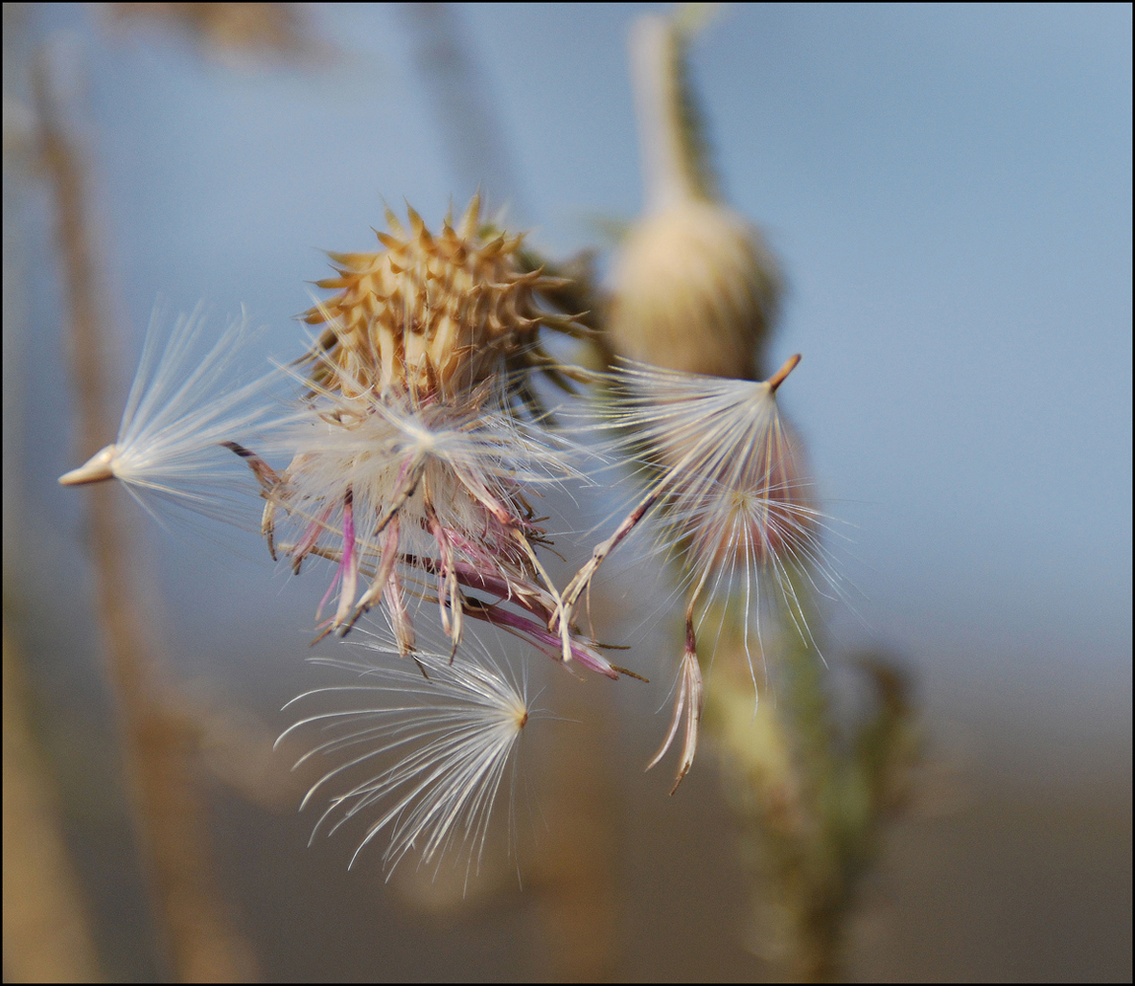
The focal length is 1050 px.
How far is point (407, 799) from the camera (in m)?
0.06
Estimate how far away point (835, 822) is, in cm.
8.9
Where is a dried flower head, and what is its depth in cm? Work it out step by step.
Pixel: (693, 292)
Opposite edges: (684, 201), (703, 374)
Size in pixels = sqrt((703 - 684)^2 + (374 - 201)^2) = 174 px
Actual size ≈ 1.3 cm
Depth = focal length * actual size / size in pixels = 1050 * 1.3 / 174 = 7.8 cm
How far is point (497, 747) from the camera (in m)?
0.06
